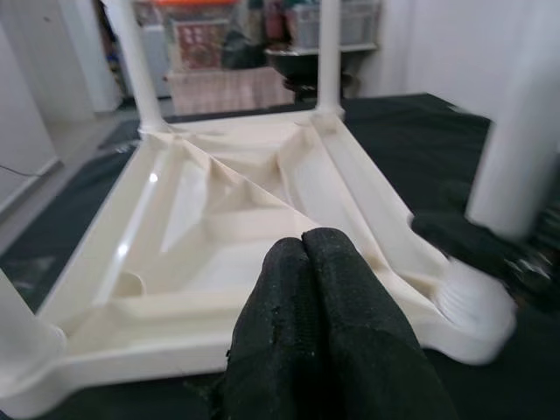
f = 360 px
**Question:** Which is further off, the point at (422, 100) or the point at (289, 310)? Answer in a sentence.
**Answer:** My answer is the point at (422, 100).

**Question:** Depth of the point at (526, 91) from the viewer? Answer in inches. Answer in a sentence.
**Answer:** The point at (526, 91) sits about 7.3 in away.

**Question:** Looking at this photo, what's the depth of the point at (507, 166)? Answer in inches. Answer in a sentence.
**Answer:** That's 8.0 in.

**Question:** Pick the nearer of the point at (465, 230) and the point at (364, 13). Answer in a sentence.
**Answer:** I'd say the point at (465, 230).

